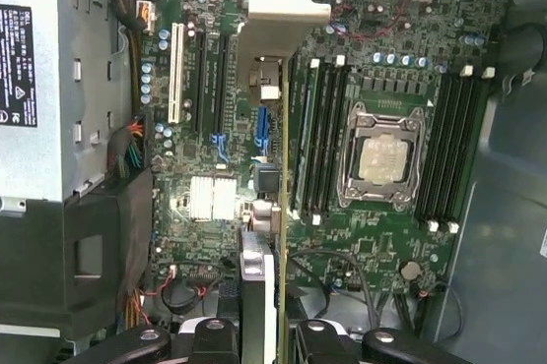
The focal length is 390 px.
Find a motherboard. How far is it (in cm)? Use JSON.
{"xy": [386, 81], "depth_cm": 35.2}
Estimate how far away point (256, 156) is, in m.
0.371
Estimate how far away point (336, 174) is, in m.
0.374
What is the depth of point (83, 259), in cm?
25.5
